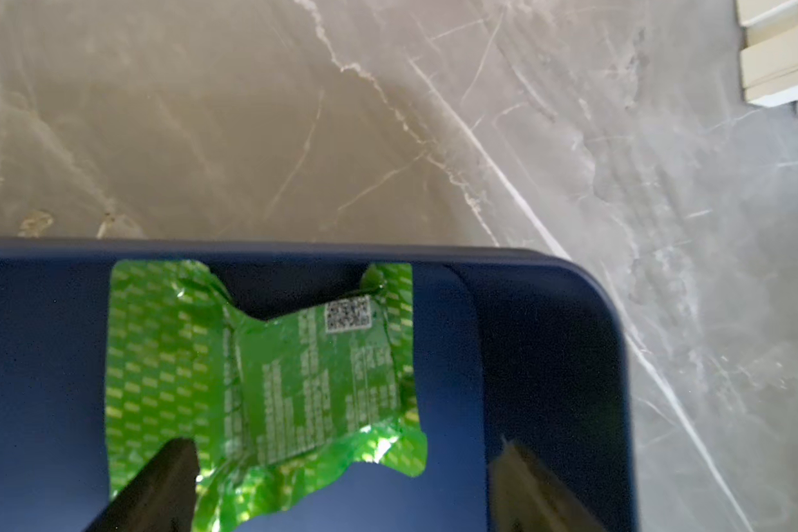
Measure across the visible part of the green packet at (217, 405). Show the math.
True span ≈ 8.2 cm
Edges: (105, 405), (416, 405)
Span in pixels = 416 − 105 = 311 px
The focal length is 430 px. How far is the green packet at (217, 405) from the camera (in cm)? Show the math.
Depth = focal length × true span ÷ span in pixels = 430 × 8.2 ÷ 311 = 11.3 cm
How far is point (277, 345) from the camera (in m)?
0.11
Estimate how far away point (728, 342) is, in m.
0.19
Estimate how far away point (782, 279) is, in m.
0.20
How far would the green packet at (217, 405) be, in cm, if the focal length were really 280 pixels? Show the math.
Depth = focal length × true span ÷ span in pixels = 280 × 8.2 ÷ 311 = 7.4 cm
